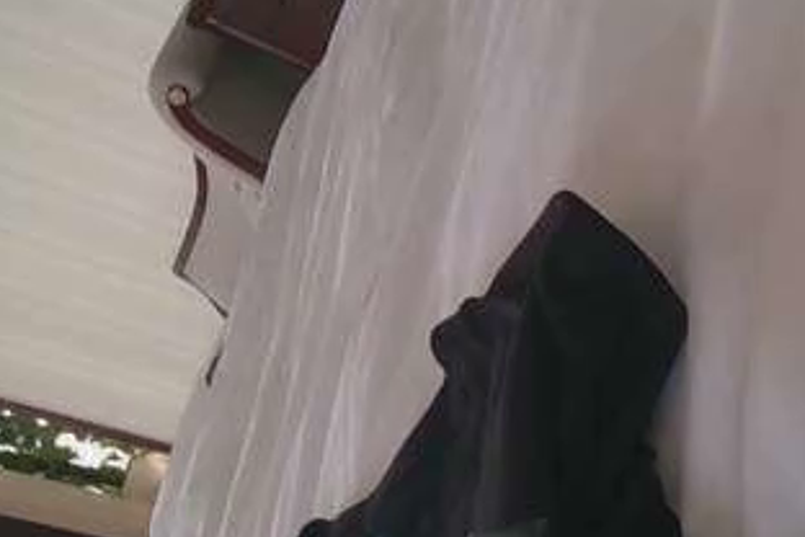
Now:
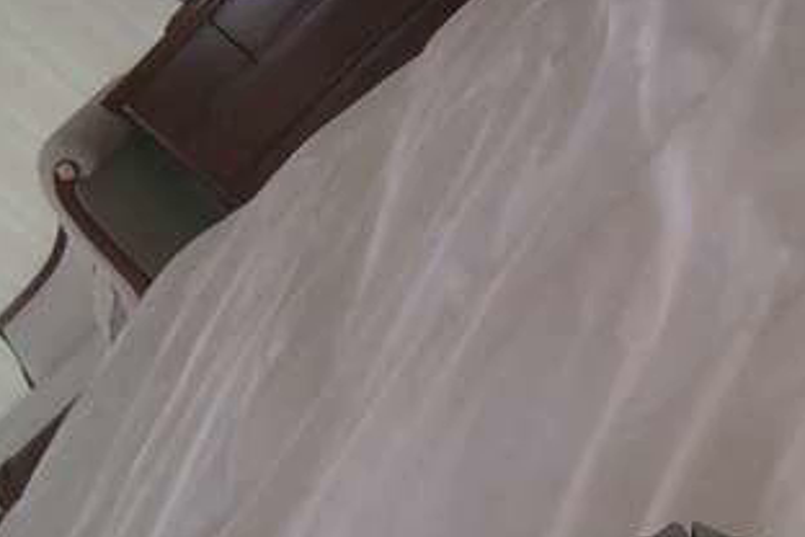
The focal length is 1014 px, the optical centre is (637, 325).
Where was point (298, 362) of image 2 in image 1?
[411, 103]
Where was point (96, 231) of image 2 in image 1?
[226, 146]
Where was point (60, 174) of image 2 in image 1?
[173, 101]
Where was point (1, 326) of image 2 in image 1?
[181, 269]
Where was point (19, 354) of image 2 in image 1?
[204, 290]
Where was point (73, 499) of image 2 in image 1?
[262, 337]
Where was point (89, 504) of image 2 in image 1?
[275, 333]
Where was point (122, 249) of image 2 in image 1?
[254, 156]
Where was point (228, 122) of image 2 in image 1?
[307, 2]
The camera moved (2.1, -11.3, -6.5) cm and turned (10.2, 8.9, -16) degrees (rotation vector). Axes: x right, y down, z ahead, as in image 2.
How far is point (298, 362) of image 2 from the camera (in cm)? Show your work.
In image 1: (411, 103)
Lens distortion: small
Without the rotation = (411, 103) rotated by (-10.2, -8.9, 16) degrees = (297, 203)
Parallax in y = 203 - 362 = -159 px
Pixels from centre = 203 - 325 = -122 px
Depth = (focal length * move down - pixels from centre * move ahead) / parallax = (1014 * (-11.3) - (-122) * (-6.5)) / (-159) = (-11458.2 - 793) / (-159) = -12251.2 / (-159) = 77.1 cm
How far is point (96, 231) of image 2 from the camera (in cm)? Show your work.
In image 1: (226, 146)
Lens distortion: small
Without the rotation = (226, 146) rotated by (-10.2, -8.9, 16) degrees = (90, 186)
Parallax in y = 186 - 231 = -45 px
Pixels from centre = 186 - 325 = -139 px
Depth = (focal length * move down - pixels from centre * move ahead) / parallax = (1014 * (-11.3) - (-139) * (-6.5)) / (-45) = (-11458.2 - 903.5) / (-45) = -12361.7 / (-45) = 274.7 cm
